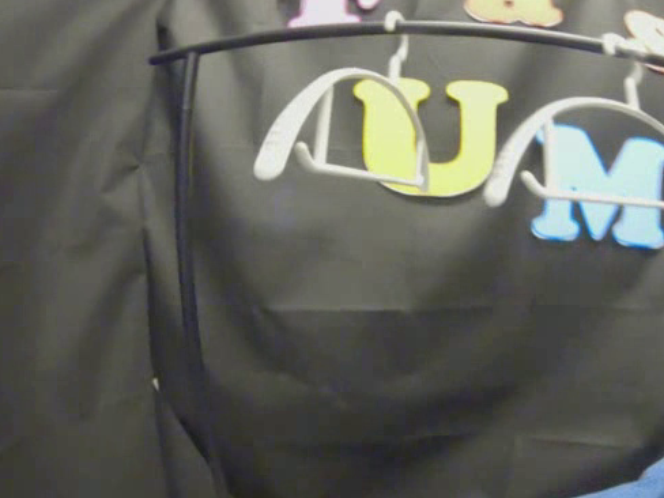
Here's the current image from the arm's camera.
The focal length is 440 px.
Depth-wise, of point [463, 270] and the black clothes rail at [493, 30], the nearer is the black clothes rail at [493, 30].
The black clothes rail at [493, 30] and point [74, 366] are 0.996 m apart.
The depth of point [494, 467] is 0.884 m.
The scene depth at point [441, 139] is 0.916 m.
From point [494, 467] to point [441, 139] it is 0.898 m.
